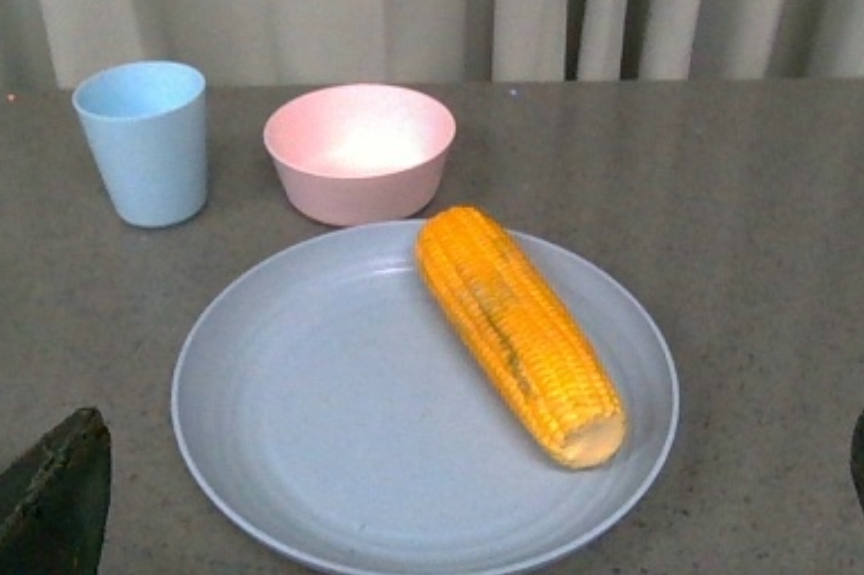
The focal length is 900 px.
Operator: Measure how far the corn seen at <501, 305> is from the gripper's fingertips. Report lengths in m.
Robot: 0.312 m
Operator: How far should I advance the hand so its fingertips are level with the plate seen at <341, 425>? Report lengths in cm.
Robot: 23.4 cm
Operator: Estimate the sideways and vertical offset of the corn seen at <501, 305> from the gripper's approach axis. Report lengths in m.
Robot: 0.035 m to the right, then 0.166 m down
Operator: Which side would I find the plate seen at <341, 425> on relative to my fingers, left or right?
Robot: left
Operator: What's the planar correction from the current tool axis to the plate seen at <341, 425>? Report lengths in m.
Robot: 0.037 m to the left, then 0.214 m down
